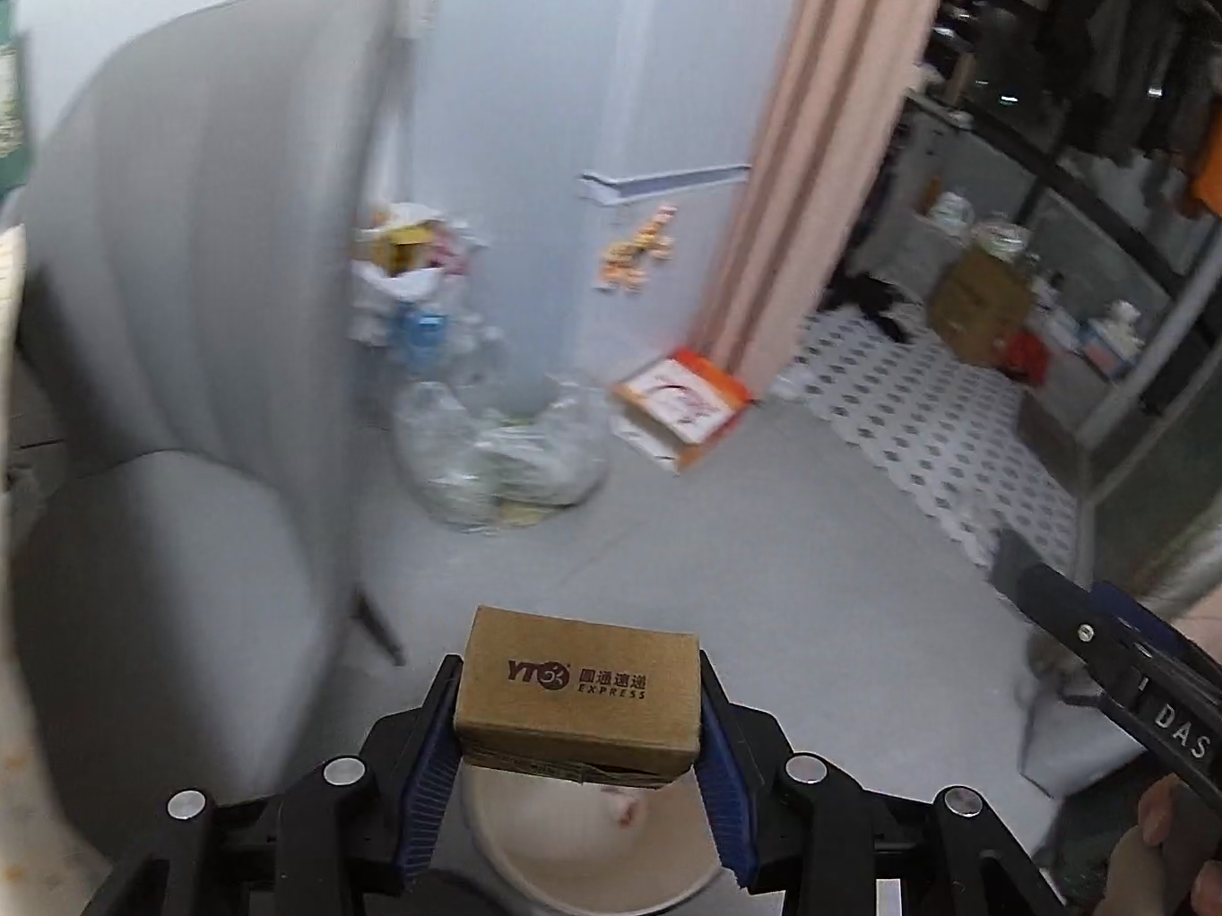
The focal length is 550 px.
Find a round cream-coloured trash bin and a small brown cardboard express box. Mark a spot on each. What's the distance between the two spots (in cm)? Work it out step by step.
Round cream-coloured trash bin: pixel (591, 865), depth ≈ 54.6 cm
Small brown cardboard express box: pixel (579, 704), depth ≈ 9.5 cm
Difference across the image ≈ 35.4 cm
Depth difference = 54.6 - 9.5 = 45.1 cm
Total distance = √(difference across the image² + depth difference²) = √(35.4² + 45.1²) = 57.3 cm
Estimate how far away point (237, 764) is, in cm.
34.3
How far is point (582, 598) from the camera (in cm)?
96.8
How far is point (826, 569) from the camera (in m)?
1.085
